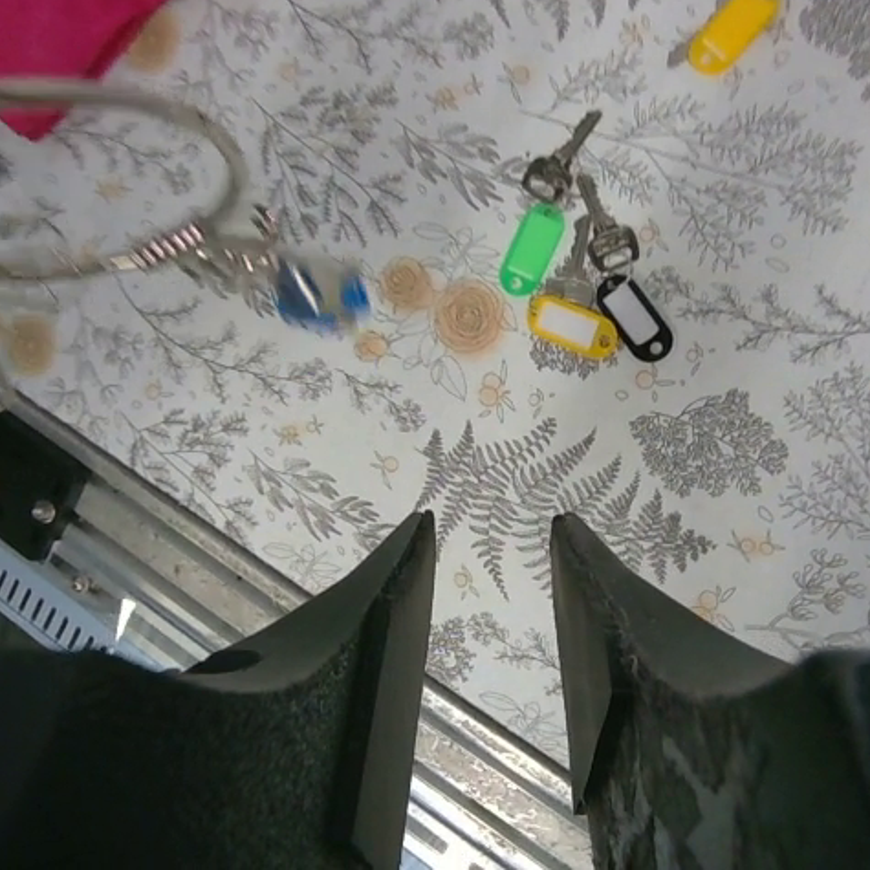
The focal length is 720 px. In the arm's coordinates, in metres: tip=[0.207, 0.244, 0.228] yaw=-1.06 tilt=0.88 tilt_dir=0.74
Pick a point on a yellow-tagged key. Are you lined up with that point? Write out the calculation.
Yellow-tagged key: at (561, 321)
Going straight down, the gripper lands at: (613, 464)
Offset right in the image: about -0.026 m
Offset up in the image: about 0.073 m
Image right, in the arm's axes = (cos(yaw), sin(yaw)) = (cos(-1.06), sin(-1.06)) = (0.489, -0.872)
Image up, in the arm's axes = (-sin(yaw), cos(yaw)) = (0.872, 0.489)
Move = offset right * image right + offset up * image up = -0.026 * (0.489, -0.872) + 0.073 * (0.872, 0.489) = (0.051, 0.058) m
New position = tip + move = (0.207, 0.244) + (0.051, 0.058) = (0.258, 0.302) m
Length of the move = sqrt(0.051^2 + 0.058^2) = 0.077 m
Lined up (within 0.02 m)? 0.077 >= 0.02, so no
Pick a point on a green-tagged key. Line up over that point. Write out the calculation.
Green-tagged key: at (533, 248)
Going straight down, the gripper lands at: (613, 464)
Offset right in the image: about -0.041 m
Offset up in the image: about 0.111 m
Image right, in the arm's axes = (cos(yaw), sin(yaw)) = (cos(-1.06), sin(-1.06)) = (0.489, -0.872)
Image up, in the arm's axes = (-sin(yaw), cos(yaw)) = (0.872, 0.489)
Move = offset right * image right + offset up * image up = -0.041 * (0.489, -0.872) + 0.111 * (0.872, 0.489) = (0.077, 0.090) m
New position = tip + move = (0.207, 0.244) + (0.077, 0.090) = (0.284, 0.334) m
Length of the move = sqrt(0.077^2 + 0.090^2) = 0.118 m
Lined up before the move (within 0.02 m)? 0.118 >= 0.02, so no
